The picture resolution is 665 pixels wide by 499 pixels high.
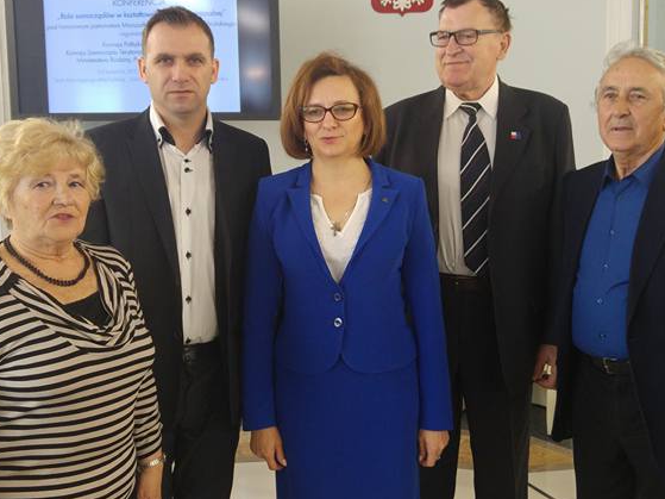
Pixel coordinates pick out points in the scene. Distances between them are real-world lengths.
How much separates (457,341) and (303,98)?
903mm

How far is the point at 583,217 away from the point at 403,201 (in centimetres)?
55

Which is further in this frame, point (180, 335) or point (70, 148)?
point (180, 335)

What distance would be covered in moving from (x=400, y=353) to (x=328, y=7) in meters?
4.91

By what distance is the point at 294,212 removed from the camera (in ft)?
6.46

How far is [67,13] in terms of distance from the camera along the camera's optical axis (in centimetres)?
637

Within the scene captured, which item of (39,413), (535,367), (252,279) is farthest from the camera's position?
(535,367)

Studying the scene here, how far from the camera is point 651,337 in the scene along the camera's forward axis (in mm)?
1965

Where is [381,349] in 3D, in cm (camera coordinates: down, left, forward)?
(25, -12, 196)

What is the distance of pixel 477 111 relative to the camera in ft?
8.04

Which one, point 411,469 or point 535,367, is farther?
point 535,367

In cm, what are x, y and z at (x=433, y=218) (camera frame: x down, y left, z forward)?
(-10, -31, 244)

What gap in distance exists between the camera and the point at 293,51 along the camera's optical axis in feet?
21.4

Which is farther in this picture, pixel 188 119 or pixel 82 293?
pixel 188 119

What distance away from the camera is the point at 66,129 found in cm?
172

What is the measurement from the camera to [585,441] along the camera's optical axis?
7.05 ft

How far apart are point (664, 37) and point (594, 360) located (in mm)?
4611

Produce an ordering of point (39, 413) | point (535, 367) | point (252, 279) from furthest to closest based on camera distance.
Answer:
1. point (535, 367)
2. point (252, 279)
3. point (39, 413)

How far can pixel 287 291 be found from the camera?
77.9 inches

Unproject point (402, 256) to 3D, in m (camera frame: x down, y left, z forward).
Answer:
(0.02, -0.18, 1.97)

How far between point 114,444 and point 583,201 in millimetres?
1366

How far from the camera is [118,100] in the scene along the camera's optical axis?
648 centimetres

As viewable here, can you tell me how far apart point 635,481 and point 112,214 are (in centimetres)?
158
